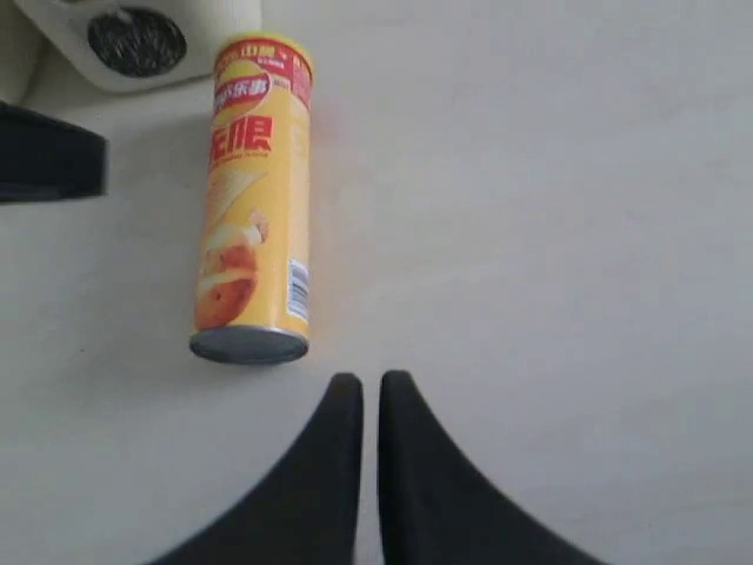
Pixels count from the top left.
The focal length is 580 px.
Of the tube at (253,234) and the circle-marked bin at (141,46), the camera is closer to the tube.
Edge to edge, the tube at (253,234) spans 2.4 in.
